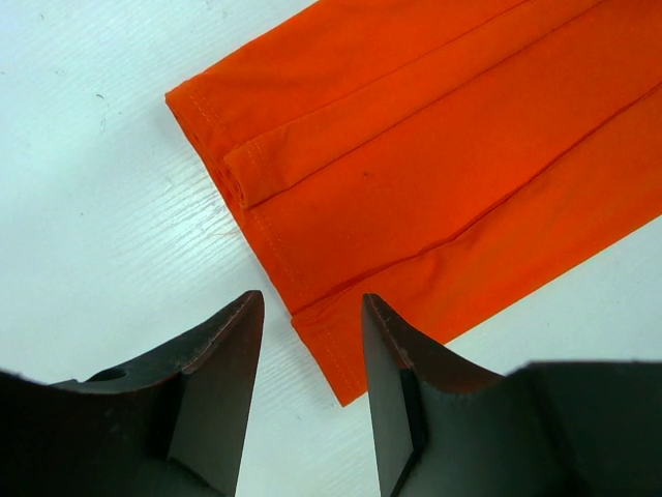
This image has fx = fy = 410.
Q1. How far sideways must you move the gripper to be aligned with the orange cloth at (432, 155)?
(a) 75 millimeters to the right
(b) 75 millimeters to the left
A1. a

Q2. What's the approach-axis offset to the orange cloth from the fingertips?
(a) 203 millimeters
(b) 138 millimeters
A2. b

